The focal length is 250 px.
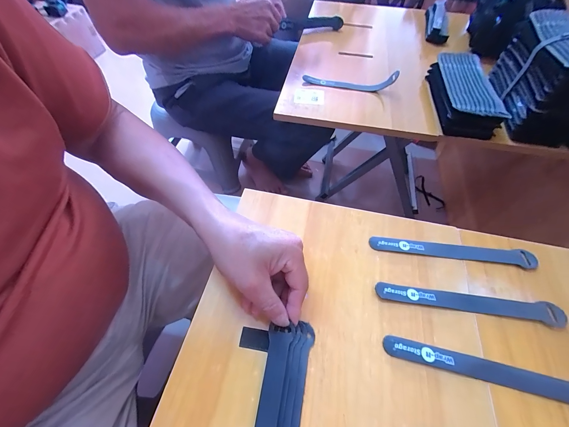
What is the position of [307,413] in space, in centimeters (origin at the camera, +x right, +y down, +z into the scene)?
(2.1, 18.1, 22.6)

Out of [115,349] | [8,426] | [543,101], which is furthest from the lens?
[543,101]

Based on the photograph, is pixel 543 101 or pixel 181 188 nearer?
pixel 181 188

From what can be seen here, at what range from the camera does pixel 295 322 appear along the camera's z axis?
25.5cm

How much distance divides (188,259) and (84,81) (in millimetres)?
255

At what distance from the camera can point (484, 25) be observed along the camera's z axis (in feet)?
1.869

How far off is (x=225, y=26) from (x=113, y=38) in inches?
8.82

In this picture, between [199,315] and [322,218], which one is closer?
[199,315]

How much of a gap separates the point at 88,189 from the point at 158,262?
0.136m

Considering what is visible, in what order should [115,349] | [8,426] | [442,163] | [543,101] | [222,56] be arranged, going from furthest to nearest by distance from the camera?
[442,163] > [222,56] > [543,101] > [115,349] > [8,426]

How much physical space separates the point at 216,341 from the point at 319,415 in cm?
11.7

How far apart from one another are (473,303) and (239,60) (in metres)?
0.751

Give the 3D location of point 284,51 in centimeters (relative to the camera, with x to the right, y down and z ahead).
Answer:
(-0.1, -52.3, 80.8)

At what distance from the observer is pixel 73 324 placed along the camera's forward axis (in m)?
0.272

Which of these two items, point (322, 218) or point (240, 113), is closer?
point (322, 218)

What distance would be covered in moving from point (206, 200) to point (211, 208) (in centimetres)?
1.3

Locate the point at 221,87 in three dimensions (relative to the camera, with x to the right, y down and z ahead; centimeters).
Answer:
(-16.8, -33.6, 66.9)

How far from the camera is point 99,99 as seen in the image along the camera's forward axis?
0.291 m

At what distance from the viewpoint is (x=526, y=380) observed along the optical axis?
0.241 m

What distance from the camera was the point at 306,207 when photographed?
35.4cm

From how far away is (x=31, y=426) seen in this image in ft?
0.898

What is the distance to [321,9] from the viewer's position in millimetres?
882

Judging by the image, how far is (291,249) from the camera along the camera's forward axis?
0.776ft
